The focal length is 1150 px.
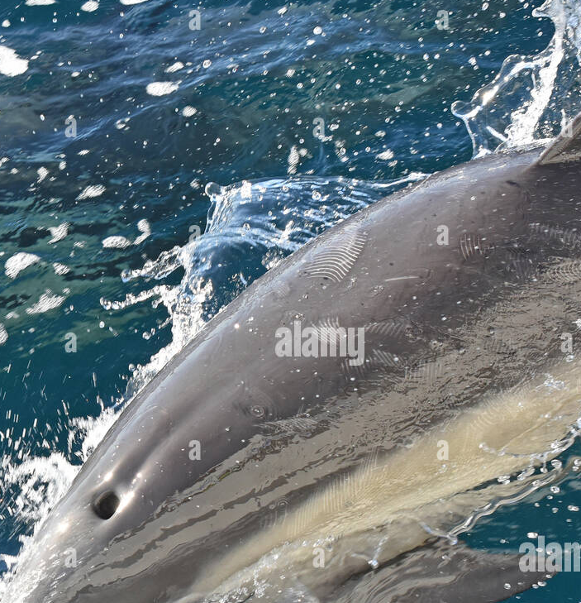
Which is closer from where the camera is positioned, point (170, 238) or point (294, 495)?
point (294, 495)

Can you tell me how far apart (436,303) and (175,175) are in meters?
4.07

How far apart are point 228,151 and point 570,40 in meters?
3.07

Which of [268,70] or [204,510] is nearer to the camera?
[204,510]

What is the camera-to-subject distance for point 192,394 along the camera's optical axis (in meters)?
5.52

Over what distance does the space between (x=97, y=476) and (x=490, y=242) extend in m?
2.26

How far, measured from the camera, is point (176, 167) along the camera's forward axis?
9.35m

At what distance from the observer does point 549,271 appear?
5872 millimetres

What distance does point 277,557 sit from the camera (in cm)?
555

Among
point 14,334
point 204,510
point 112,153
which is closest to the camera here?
point 204,510

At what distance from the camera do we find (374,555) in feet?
18.8

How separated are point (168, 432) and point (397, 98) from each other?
16.6 ft

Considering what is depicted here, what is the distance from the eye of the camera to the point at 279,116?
9689 mm

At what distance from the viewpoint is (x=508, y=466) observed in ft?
19.7

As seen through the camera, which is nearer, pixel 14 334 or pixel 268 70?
pixel 14 334

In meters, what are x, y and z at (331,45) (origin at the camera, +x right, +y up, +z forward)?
(0.37, 2.24, 10.35)

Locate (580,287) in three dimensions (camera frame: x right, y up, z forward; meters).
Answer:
(1.50, 0.07, 5.95)

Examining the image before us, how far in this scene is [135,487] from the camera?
5.34 meters

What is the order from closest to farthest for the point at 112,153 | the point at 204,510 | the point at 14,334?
1. the point at 204,510
2. the point at 14,334
3. the point at 112,153

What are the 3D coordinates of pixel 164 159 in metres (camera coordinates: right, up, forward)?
(-1.01, 1.14, 9.43)

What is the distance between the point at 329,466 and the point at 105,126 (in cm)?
516

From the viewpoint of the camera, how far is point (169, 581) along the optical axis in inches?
210

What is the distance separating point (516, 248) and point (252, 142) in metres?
4.03
